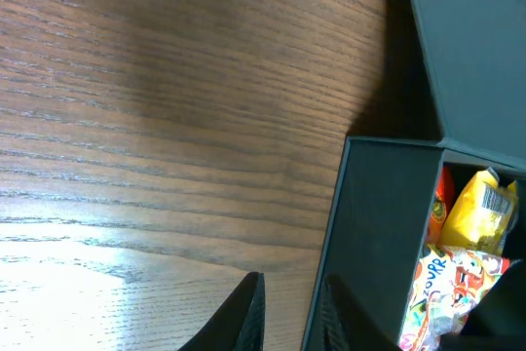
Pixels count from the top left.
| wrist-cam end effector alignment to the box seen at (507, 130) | 5.6 in to the right; 0.4 in up |
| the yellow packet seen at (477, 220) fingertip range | 8.2 in |
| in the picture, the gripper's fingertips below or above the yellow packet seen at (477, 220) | below |
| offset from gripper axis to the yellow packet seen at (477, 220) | 5.7 in to the right; 2.6 in down |
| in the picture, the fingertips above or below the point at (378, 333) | above |
